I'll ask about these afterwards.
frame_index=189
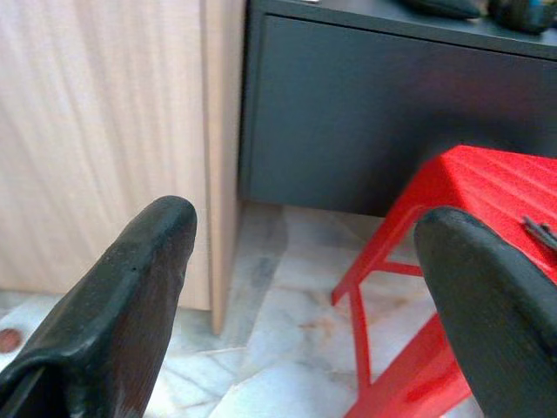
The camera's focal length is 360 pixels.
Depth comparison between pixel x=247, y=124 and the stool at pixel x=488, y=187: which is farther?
pixel x=247, y=124
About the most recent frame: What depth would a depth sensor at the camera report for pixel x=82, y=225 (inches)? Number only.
18.8
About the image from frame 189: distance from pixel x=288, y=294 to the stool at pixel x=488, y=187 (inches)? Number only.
19.1
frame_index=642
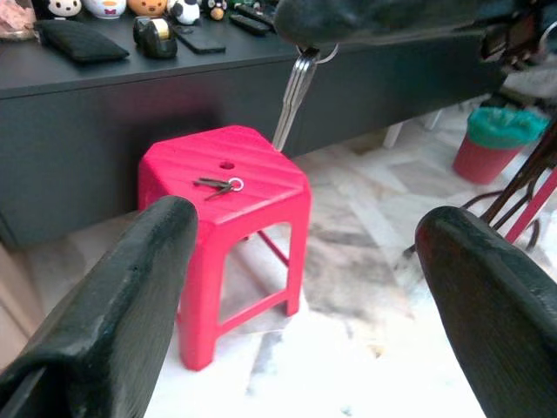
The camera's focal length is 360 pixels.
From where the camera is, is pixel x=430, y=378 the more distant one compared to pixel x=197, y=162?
Yes.
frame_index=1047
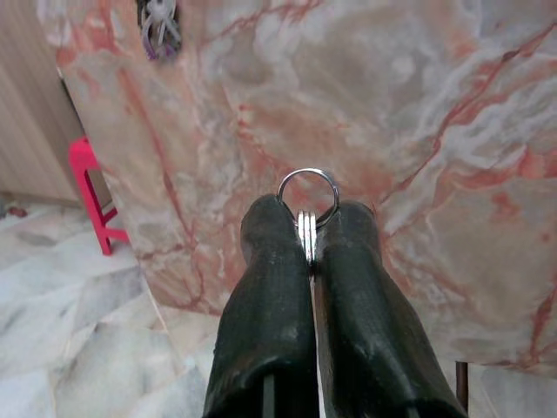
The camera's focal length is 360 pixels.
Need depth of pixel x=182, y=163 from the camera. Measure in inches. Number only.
21.5
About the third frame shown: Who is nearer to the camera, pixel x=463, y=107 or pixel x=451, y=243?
pixel x=463, y=107
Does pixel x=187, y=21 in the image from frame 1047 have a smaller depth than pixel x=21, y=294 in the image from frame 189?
Yes.
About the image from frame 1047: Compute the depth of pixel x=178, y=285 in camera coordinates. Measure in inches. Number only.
28.5
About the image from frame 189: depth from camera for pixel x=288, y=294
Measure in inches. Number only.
30.8
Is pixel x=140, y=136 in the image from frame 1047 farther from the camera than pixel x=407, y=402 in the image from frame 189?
Yes.
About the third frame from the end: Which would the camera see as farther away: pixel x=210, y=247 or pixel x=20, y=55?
pixel x=210, y=247
